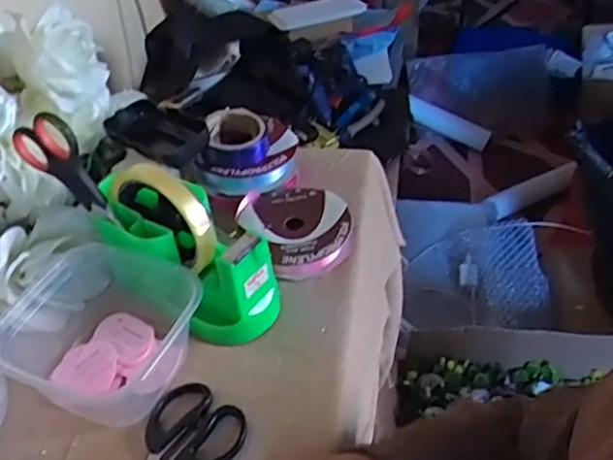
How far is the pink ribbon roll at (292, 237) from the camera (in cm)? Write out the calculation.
Edges: (235, 221), (352, 221)
Real size ≈ 9.8 cm
Size in the image = 352 - 235 = 117 px
Focal length ≈ 650 px
Depth = focal length × real size / size in the image = 650 × 9.8 / 117 = 54.4 cm
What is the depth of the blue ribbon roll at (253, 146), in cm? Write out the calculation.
Edges: (194, 160), (295, 160)
Real size ≈ 9.1 cm
Size in the image = 295 - 194 = 101 px
Depth = focal length × real size / size in the image = 650 × 9.1 / 101 = 58.6 cm
